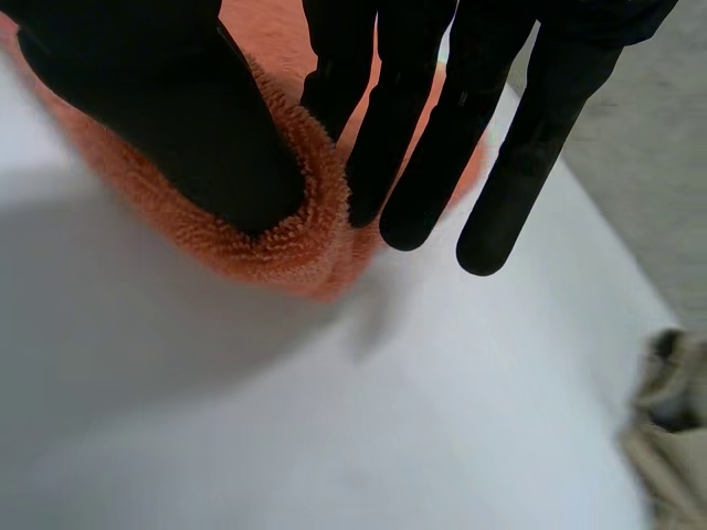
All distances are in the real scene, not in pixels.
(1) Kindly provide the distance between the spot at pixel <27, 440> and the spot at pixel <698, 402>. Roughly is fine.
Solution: 34cm
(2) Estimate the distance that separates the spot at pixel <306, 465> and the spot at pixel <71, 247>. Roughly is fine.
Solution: 9cm
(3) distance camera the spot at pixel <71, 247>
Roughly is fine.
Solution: 11cm
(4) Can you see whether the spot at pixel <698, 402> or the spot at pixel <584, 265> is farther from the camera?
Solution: the spot at pixel <584, 265>
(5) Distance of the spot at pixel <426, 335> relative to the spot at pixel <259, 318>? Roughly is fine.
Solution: 8cm
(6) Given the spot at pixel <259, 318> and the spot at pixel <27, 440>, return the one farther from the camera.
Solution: the spot at pixel <259, 318>
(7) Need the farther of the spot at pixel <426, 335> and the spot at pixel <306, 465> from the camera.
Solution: the spot at pixel <426, 335>
